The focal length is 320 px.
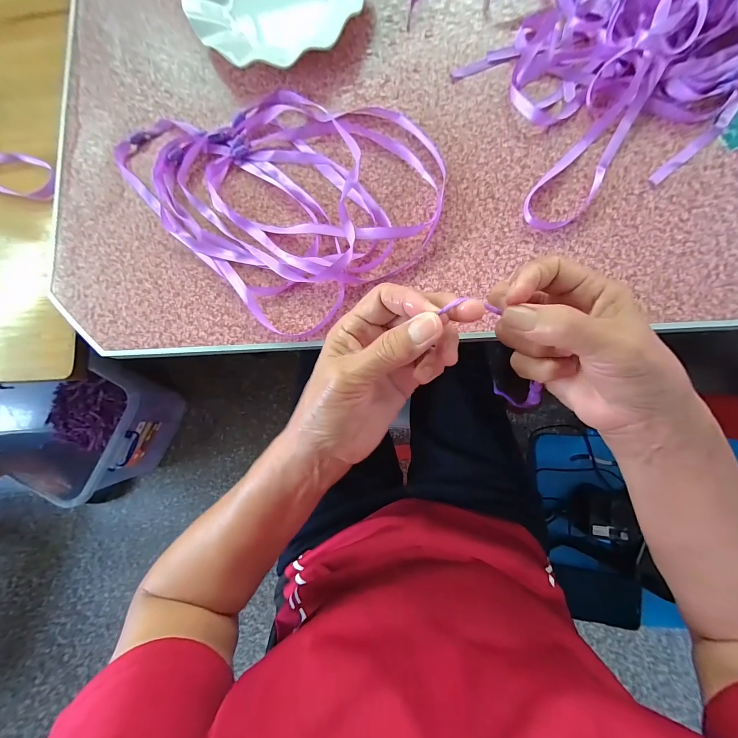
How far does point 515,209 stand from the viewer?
0.298m

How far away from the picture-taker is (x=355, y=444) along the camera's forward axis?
218 millimetres

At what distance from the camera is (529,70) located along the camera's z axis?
30.5cm

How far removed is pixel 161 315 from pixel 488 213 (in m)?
0.329

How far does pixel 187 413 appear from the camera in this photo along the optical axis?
3.450 ft

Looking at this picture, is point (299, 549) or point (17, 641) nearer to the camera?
point (299, 549)

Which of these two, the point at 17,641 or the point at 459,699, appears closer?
the point at 459,699

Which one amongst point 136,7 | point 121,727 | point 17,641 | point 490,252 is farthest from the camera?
point 17,641

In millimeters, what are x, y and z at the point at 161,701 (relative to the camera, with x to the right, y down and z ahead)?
(-122, 195, 190)

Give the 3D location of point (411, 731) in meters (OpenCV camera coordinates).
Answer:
(0.022, 0.189, 0.168)

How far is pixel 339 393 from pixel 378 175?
24.0cm

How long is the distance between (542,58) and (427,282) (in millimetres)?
237

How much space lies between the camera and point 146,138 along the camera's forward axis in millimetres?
341

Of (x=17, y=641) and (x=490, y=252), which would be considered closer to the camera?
(x=490, y=252)

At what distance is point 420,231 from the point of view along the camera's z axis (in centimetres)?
30.4

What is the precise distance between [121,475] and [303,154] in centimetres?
98.5

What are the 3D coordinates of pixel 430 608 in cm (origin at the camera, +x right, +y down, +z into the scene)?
(5.2, 20.2, 27.3)

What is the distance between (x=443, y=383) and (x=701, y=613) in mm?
341

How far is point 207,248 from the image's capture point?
1.049 ft

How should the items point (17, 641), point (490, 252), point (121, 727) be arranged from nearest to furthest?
point (121, 727), point (490, 252), point (17, 641)

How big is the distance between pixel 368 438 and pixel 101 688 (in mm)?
231

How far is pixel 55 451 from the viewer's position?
1.106 m

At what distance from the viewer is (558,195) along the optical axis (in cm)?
29.7
